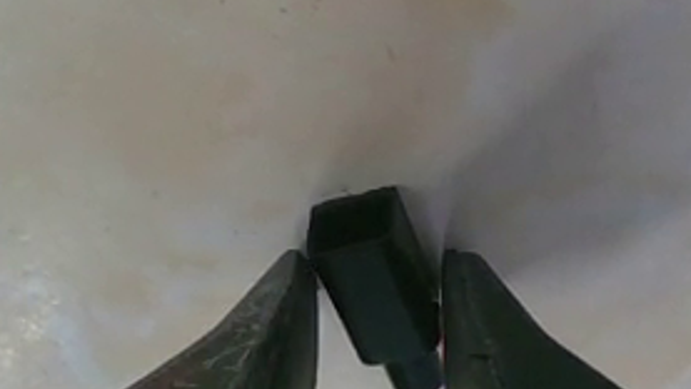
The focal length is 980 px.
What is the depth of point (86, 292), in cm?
15.6
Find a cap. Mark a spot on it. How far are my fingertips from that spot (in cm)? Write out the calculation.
Where the fingertips would meet: at (381, 250), depth ≈ 14.9 cm
Cap: at (362, 245), depth ≈ 13.6 cm
Forward = object depth − fingertip depth = 13.6 − 14.9 = -1.3 cm
Right of the fingertips ≈ -0.2 cm
Down from the fingertips ≈ -0.2 cm
Straight-line distance = √(forward² + right² + down²) = √((-1.3)² + (-0.2)² + (-0.2)²) = 1.3 cm
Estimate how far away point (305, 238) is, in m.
0.15
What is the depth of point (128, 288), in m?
0.15
